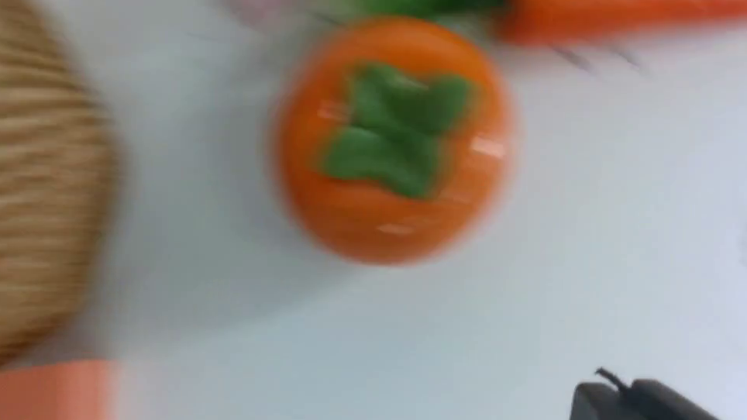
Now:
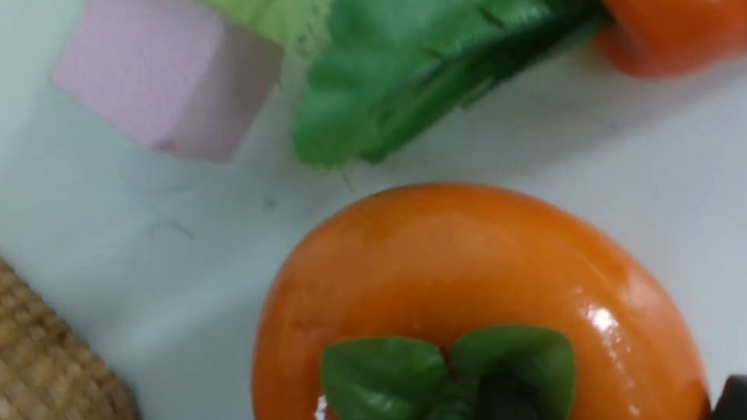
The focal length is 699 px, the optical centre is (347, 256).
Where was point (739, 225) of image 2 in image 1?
[573, 186]
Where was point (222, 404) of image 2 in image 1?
[257, 208]
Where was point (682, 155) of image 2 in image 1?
[556, 144]
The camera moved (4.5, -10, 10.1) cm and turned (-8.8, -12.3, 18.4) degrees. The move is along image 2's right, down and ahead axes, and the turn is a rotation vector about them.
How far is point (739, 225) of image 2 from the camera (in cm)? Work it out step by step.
In image 1: (573, 186)
Lens distortion: small
Corrected for the turn = (573, 186) rotated by (8.8, 12.3, -18.4) degrees = (706, -40)
Parallax in y = -40 - 225 = -265 px
Pixels from centre = -40 - 256 = -296 px
Depth = (focal length * move down - pixels from centre * move ahead) / parallax = (699 * (-10) - (-296) * 10.1) / (-265) = (-6990 - (-2989.6)) / (-265) = -4000.4 / (-265) = 15.1 cm
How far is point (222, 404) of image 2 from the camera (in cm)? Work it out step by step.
In image 1: (257, 208)
Lens distortion: small
Corrected for the turn = (257, 208) rotated by (8.8, 12.3, -18.4) degrees = (377, 108)
Parallax in y = 108 - 404 = -296 px
Pixels from centre = 108 - 256 = -148 px
Depth = (focal length * move down - pixels from centre * move ahead) / parallax = (699 * (-10) - (-148) * 10.1) / (-296) = (-6990 - (-1494.8)) / (-296) = -5495.2 / (-296) = 18.6 cm
